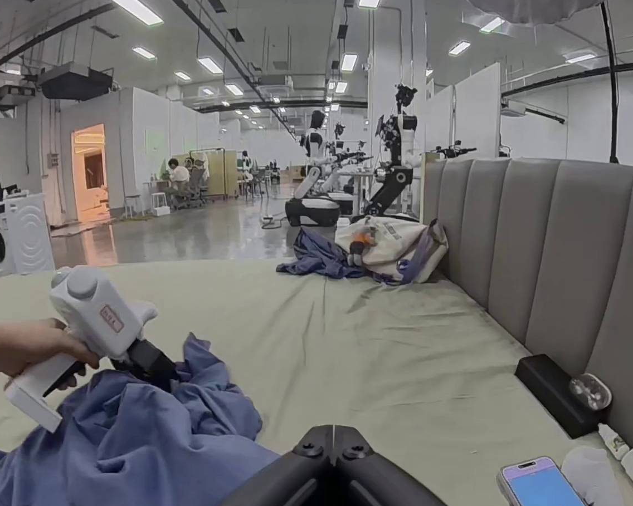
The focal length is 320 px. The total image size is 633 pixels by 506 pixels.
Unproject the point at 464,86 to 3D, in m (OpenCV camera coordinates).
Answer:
(1.445, -1.736, 2.723)

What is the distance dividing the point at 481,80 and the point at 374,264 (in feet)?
8.383

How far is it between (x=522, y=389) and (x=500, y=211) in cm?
37.5

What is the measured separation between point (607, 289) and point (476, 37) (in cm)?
842.5

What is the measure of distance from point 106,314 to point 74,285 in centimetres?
5.3

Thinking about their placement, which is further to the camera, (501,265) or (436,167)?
(436,167)

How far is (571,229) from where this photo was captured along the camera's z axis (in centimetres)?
39.6

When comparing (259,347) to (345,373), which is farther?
(259,347)

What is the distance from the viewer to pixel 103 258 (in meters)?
3.349

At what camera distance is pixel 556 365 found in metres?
0.390

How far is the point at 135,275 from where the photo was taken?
0.947m

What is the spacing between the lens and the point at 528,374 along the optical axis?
392 mm

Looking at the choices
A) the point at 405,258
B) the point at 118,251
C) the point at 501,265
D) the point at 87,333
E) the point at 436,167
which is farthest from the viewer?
the point at 118,251

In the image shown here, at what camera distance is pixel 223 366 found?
43.1 cm

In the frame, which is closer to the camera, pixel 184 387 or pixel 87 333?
pixel 87 333

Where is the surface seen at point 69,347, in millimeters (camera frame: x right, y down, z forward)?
(-303, 101, 299)

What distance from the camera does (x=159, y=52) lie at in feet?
19.322

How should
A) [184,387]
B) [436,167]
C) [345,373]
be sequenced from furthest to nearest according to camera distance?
[436,167]
[345,373]
[184,387]

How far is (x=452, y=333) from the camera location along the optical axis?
0.562 meters

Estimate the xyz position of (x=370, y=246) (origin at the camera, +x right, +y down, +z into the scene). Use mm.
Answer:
(161, -20, 938)

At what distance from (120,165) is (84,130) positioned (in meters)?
1.502

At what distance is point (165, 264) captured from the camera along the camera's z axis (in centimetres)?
105.3

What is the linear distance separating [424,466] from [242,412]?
0.732 feet
